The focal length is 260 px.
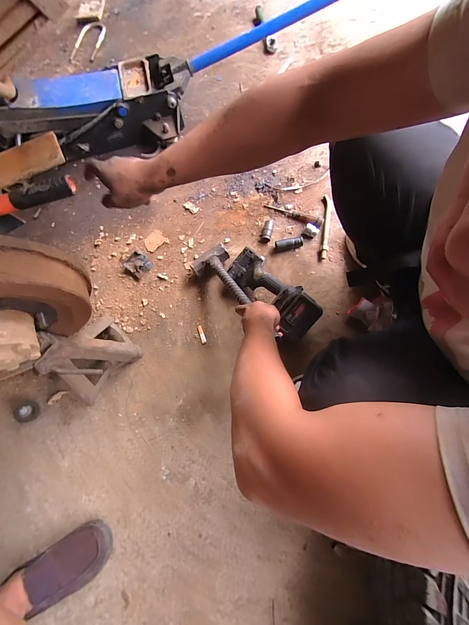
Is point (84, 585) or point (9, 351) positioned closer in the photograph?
point (9, 351)

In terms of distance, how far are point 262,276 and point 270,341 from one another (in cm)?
35.5

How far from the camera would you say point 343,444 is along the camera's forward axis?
19.0cm

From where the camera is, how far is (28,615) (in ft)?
1.670

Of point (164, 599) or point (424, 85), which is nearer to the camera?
point (424, 85)

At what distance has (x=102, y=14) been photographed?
108.5cm

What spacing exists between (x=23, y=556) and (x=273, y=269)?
0.916 meters

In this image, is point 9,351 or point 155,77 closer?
point 9,351

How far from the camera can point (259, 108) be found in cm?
30.9

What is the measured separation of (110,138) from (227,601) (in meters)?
1.299

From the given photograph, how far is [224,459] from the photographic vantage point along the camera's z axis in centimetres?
63.2

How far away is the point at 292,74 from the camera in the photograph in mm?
293

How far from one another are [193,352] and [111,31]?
54.51 inches

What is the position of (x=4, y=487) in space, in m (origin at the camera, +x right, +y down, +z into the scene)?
(-0.566, 0.431, 0.633)

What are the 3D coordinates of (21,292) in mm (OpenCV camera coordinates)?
(-311, -29, 375)

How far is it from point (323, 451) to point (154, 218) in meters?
0.827

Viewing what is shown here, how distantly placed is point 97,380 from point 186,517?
0.393m

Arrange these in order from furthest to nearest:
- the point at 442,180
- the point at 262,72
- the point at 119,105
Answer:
the point at 262,72 → the point at 119,105 → the point at 442,180

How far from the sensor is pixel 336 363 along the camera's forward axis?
0.894 feet

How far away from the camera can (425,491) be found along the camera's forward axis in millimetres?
159

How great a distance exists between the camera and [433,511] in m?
0.154

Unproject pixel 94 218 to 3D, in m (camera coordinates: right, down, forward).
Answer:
(-0.458, -0.309, 0.843)

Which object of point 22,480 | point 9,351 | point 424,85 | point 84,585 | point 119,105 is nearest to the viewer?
point 424,85
